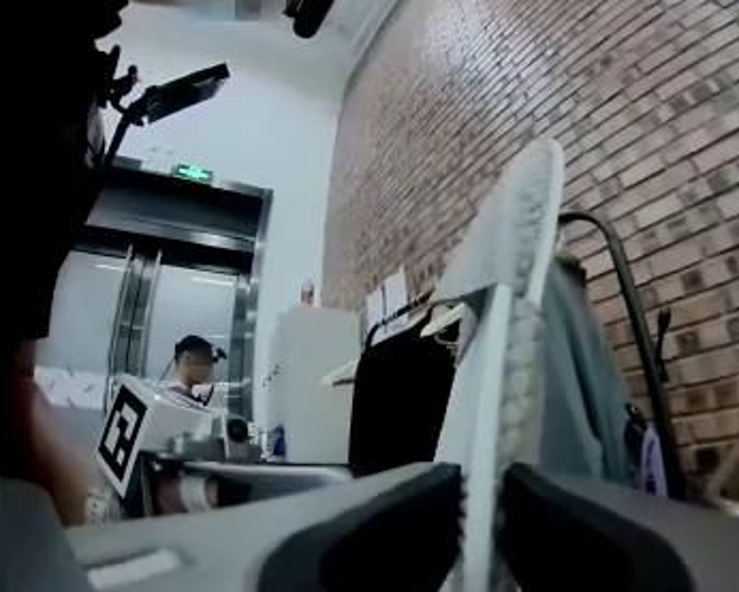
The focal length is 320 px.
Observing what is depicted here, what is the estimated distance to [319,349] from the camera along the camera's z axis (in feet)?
5.862

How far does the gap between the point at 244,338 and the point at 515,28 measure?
8.706 ft

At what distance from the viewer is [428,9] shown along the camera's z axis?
207.3 centimetres

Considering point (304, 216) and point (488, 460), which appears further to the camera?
point (304, 216)

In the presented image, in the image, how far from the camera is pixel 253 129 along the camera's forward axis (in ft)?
10.636

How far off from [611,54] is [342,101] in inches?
145.03

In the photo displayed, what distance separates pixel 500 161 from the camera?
1.044 metres

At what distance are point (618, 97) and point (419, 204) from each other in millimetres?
1017

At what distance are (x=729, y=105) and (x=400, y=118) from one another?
1.887 m

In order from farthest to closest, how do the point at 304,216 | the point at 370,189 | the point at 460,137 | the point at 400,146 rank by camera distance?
the point at 304,216
the point at 370,189
the point at 400,146
the point at 460,137

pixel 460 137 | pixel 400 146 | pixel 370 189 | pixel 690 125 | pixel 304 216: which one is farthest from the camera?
pixel 304 216

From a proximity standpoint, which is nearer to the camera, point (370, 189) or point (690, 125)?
point (690, 125)

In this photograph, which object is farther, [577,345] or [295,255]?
[295,255]

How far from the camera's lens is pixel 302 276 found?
2.915 m

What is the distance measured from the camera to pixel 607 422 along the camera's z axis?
352mm

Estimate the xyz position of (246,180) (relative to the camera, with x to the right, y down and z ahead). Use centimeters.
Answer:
(-116.7, -104.4, 304.2)

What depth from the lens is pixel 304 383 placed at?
1692mm

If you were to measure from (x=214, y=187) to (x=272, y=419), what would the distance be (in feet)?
6.990

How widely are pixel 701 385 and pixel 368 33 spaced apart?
4672 millimetres

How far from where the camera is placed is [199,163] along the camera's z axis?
293.8 cm

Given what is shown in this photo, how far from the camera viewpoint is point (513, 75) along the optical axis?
104.4cm

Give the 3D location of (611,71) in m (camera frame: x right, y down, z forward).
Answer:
(0.632, -0.675, 0.643)

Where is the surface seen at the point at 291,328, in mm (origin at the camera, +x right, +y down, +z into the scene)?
(-415, 166, 1788)
